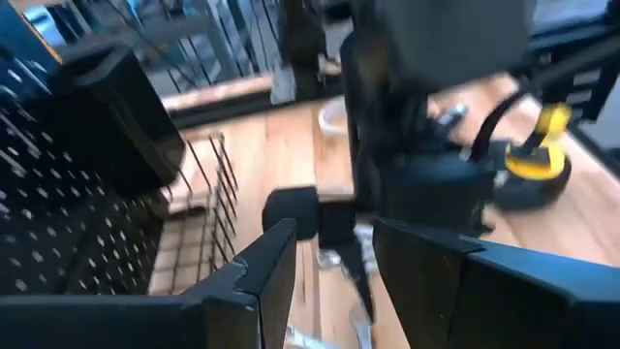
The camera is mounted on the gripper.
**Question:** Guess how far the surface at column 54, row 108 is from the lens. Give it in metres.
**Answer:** 0.256 m

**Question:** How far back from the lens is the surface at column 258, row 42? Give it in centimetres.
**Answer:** 253.2 cm

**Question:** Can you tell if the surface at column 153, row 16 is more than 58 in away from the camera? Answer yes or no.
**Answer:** yes

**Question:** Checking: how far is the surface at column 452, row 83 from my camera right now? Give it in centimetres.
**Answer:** 13.3 cm

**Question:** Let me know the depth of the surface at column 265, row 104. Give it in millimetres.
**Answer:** 632 mm

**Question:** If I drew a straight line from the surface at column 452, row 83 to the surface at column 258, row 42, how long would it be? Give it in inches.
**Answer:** 105.0 in

